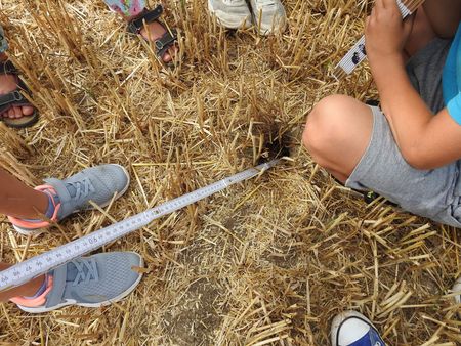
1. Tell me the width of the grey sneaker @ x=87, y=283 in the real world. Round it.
8 centimeters
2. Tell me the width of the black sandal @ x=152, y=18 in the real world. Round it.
9 centimeters
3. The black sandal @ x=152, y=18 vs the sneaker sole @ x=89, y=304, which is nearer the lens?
the sneaker sole
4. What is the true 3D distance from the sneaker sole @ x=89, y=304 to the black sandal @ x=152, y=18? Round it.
56 centimeters
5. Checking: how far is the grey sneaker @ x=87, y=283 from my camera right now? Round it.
100 centimeters
